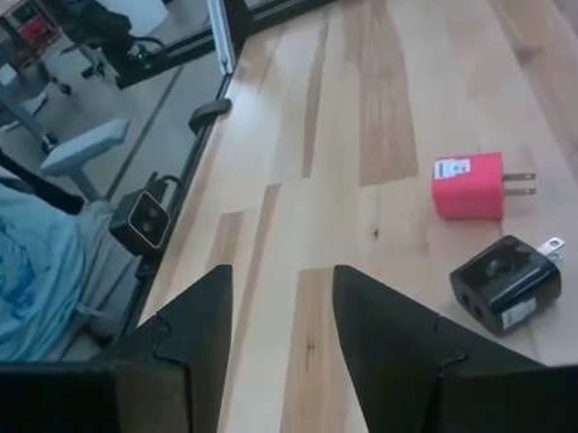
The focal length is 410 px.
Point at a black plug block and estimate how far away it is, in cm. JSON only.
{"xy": [504, 283], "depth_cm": 19.8}
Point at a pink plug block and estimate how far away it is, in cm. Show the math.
Position in the image: (469, 185)
Edges: (483, 153), (483, 217)
Size in the image = 217 - 153 = 64 px
Real size ≈ 4.0 cm
Depth = focal length * real size / size in the image = 410 * 4.0 / 64 = 25.6 cm
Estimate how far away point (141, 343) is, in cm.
6.4
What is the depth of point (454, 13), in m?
0.434
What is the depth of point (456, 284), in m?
0.216
